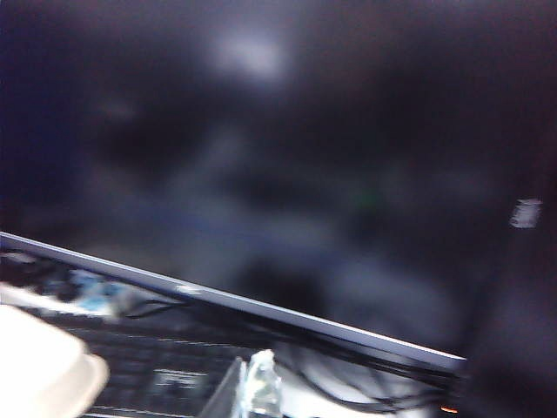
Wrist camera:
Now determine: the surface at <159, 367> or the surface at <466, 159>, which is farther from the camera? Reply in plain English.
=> Probably the surface at <159, 367>.
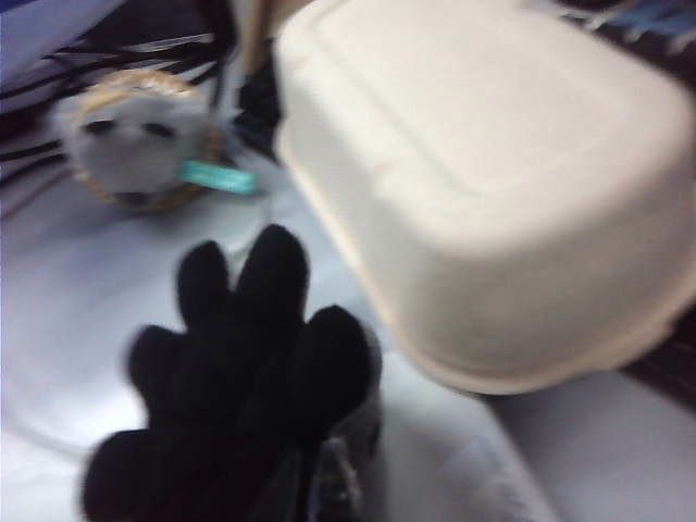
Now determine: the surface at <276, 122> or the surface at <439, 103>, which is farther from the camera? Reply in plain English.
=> Probably the surface at <276, 122>.
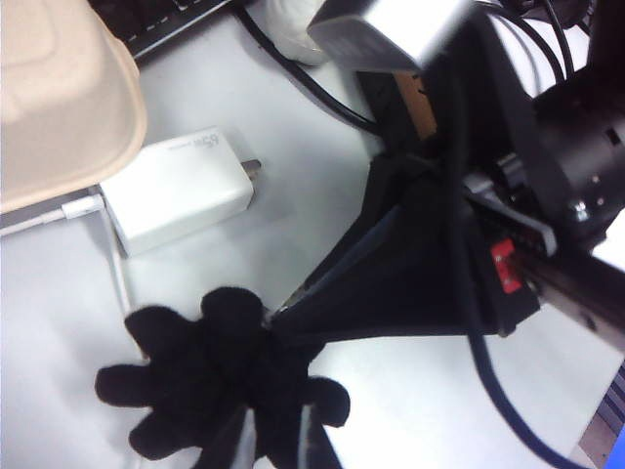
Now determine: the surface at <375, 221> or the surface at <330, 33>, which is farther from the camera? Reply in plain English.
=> Probably the surface at <375, 221>.
